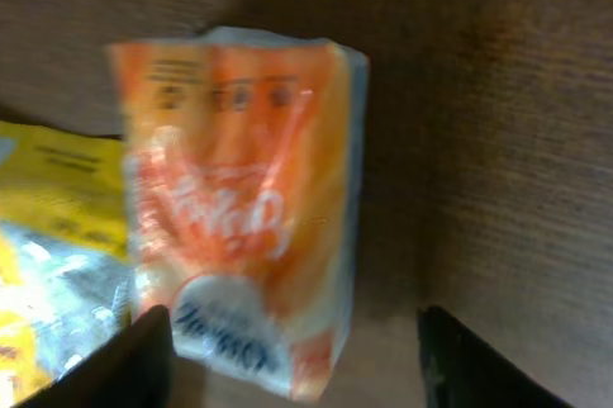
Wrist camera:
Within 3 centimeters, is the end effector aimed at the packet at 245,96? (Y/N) N
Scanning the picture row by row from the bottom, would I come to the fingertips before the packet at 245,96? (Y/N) Y
